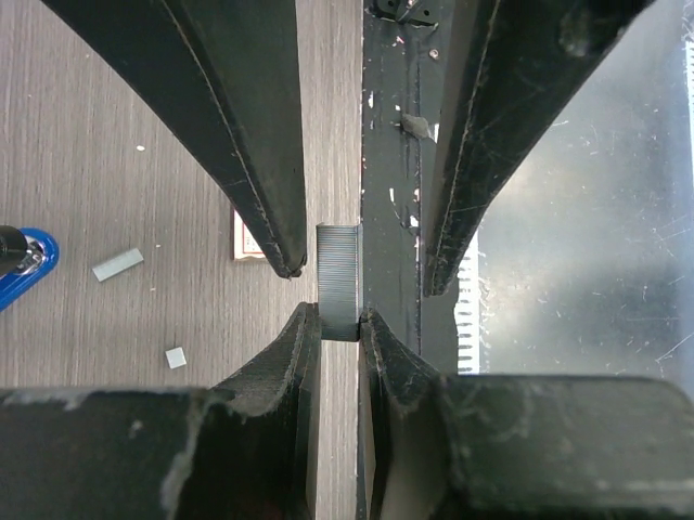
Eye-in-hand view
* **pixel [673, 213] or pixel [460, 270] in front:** pixel [460, 270]
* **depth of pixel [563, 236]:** 0.47 metres
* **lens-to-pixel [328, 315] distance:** 0.13 metres
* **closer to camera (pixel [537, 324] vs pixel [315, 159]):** pixel [315, 159]
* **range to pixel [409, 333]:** 0.40 metres
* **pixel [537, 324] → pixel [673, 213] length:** 0.26 metres
